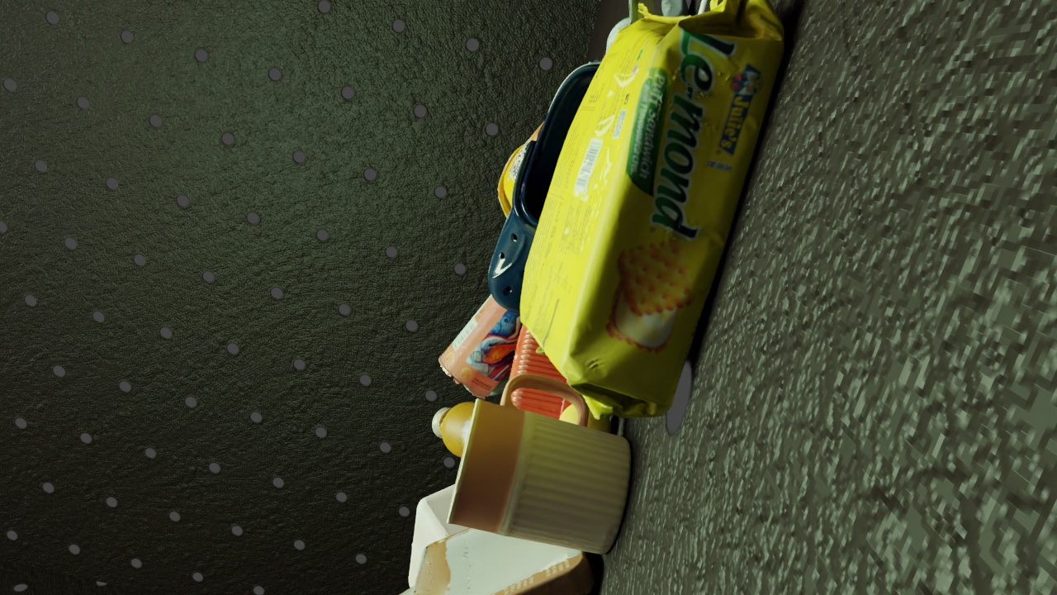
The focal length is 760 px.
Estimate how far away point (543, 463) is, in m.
0.472
